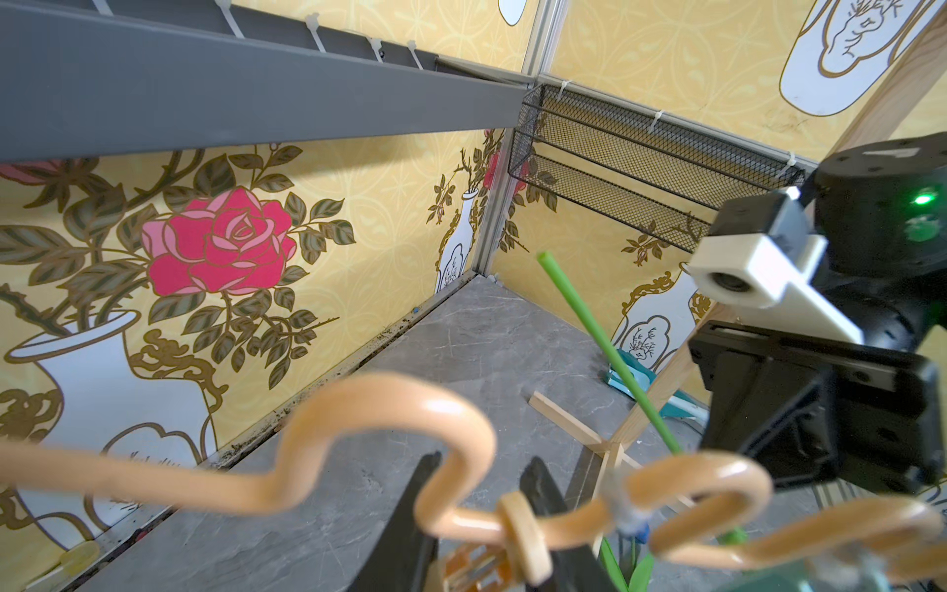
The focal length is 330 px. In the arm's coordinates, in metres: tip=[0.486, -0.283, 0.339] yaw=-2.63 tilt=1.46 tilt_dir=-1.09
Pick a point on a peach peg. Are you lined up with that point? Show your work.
Peach peg: pixel (524, 538)
Where the gripper would land, going straight down: below the image
Error right in the image ~ 0.005 m
Error up in the image ~ -0.024 m, ignoring height (the point only appears above the landing spot because of the viewpoint)
Image right, in the arm's axes = (cos(yaw), sin(yaw)) = (cos(-2.63), sin(-2.63)) = (-0.872, -0.490)
Image up, in the arm's axes = (-sin(yaw), cos(yaw)) = (0.490, -0.872)
Move = error right * image right + error up * image up = 0.005 * (-0.872, -0.490) + (-0.024) * (0.490, -0.872) = (-0.016, 0.018) m
Target = tip + move = (0.486, -0.283) + (-0.016, 0.018) = (0.470, -0.265) m
Length of the move = sqrt((-0.016)**2 + 0.018**2) = 0.024 m
Lined up (within 0.02 m)? 0.024 >= 0.02, so no
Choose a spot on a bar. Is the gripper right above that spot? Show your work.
Bar: pixel (450, 445)
Where the gripper would land, going straight down: below the image
Error right in the image ~ -0.013 m
Error up in the image ~ -0.018 m, ignoring height (the point only appears above the landing spot because of the viewpoint)
Image right, in the arm's axes = (cos(yaw), sin(yaw)) = (cos(-2.63), sin(-2.63)) = (-0.872, -0.490)
Image up, in the arm's axes = (-sin(yaw), cos(yaw)) = (0.490, -0.872)
Move = error right * image right + error up * image up = -0.013 * (-0.872, -0.490) + (-0.018) * (0.490, -0.872) = (0.003, 0.022) m
Target = tip + move = (0.486, -0.283) + (0.003, 0.022) = (0.489, -0.261) m
Length of the move = sqrt(0.003**2 + 0.022**2) = 0.022 m
Lined up (within 0.02 m)? 0.022 >= 0.02, so no
